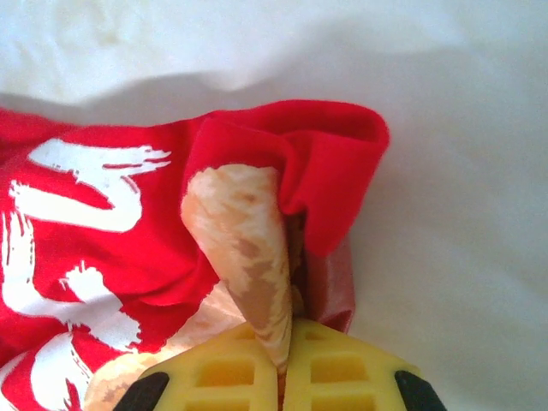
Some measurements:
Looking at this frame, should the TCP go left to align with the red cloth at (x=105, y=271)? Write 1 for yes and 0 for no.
1
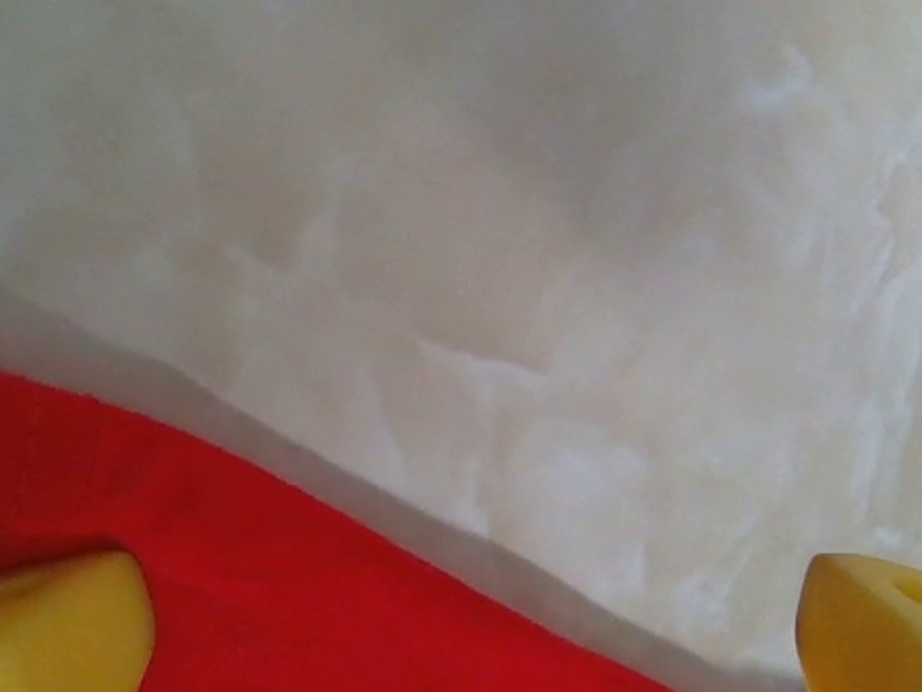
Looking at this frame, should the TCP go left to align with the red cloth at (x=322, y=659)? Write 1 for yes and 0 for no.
1
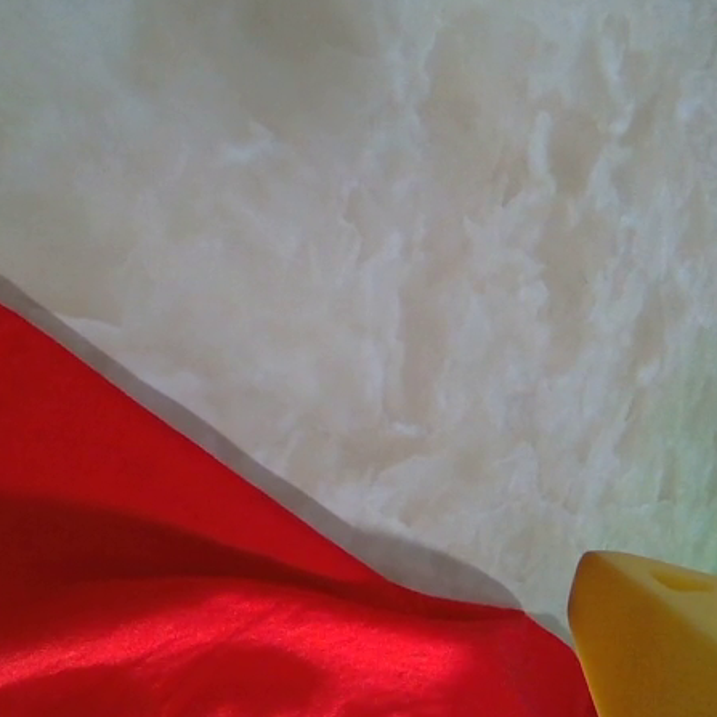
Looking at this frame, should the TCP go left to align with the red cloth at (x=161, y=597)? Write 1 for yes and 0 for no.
1
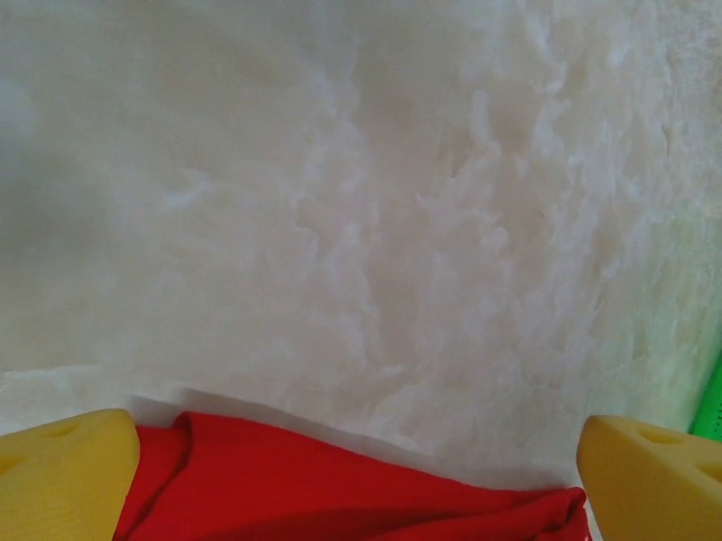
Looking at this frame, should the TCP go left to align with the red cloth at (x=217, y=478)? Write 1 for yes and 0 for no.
1
